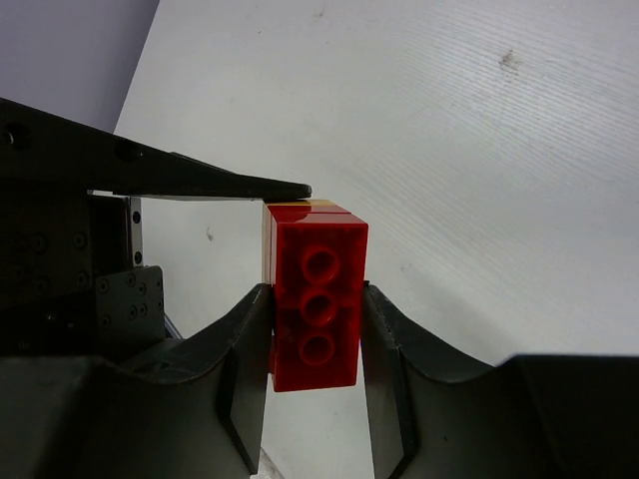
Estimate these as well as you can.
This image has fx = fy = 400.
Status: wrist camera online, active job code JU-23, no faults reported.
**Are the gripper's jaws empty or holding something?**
Holding something

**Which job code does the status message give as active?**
The active job code is JU-23.

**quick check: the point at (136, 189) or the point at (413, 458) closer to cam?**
point at (413, 458)

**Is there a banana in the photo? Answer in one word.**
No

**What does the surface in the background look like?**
Plain, pale grey, with small marks

